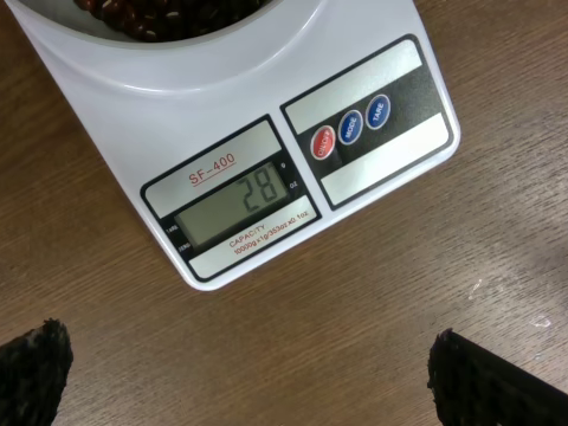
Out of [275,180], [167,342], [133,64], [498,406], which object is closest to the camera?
[498,406]

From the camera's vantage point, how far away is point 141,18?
0.439 feet

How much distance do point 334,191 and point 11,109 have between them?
16.3 centimetres

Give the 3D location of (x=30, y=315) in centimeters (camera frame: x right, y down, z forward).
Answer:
(-13.5, 5.4, 19.4)

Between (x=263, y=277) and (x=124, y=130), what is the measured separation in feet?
0.331

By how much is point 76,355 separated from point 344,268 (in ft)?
0.503

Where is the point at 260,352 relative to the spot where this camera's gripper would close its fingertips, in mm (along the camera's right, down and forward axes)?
(-6, 43, 118)

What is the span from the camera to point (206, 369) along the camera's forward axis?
0.210 m

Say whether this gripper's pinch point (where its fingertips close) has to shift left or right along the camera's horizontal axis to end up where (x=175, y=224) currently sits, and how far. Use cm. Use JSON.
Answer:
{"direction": "left", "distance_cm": 4.3}

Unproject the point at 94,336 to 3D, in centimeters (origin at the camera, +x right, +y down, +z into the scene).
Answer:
(-10.2, 6.7, 19.9)

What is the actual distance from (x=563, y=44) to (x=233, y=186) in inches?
7.29

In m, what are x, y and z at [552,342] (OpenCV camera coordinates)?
(0.156, 0.076, 0.233)

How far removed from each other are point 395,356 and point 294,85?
0.159 m

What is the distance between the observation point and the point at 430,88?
7.14 inches

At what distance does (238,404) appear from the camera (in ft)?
0.707

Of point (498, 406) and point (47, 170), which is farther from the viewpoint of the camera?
point (47, 170)

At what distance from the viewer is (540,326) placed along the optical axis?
230 millimetres

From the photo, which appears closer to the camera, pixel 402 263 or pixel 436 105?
pixel 436 105

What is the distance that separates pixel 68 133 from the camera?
18.3cm

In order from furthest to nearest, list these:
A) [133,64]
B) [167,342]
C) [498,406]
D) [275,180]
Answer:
1. [167,342]
2. [275,180]
3. [133,64]
4. [498,406]

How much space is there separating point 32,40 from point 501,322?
27.5 cm

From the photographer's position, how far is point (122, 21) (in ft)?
0.441

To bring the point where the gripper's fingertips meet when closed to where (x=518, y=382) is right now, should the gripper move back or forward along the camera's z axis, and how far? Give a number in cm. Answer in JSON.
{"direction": "back", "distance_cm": 2.2}

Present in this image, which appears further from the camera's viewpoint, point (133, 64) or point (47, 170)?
point (47, 170)

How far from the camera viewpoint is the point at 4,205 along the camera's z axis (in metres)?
0.184

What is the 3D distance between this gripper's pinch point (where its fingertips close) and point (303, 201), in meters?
0.100

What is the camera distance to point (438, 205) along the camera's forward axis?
21.2cm
